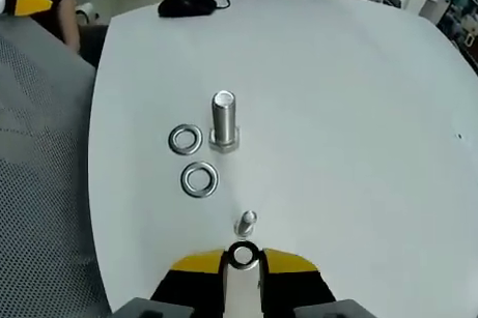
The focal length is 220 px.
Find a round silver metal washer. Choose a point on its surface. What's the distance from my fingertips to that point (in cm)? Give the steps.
Where the fingertips would meet: at (255, 244), depth ≈ 12.8 cm
Round silver metal washer: at (198, 166), depth ≈ 21.3 cm
Ahead = object depth − fingertip depth = 21.3 − 12.8 = 8.5 cm
Right of the fingertips ≈ -4.9 cm
Down from the fingertips ≈ -4.4 cm
Distance = √(ahead² + right² + down²) = √(8.5² + (-4.9)² + (-4.4)²) = 10.8 cm
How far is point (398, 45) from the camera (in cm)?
36.0
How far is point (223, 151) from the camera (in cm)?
21.7
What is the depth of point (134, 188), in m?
0.20
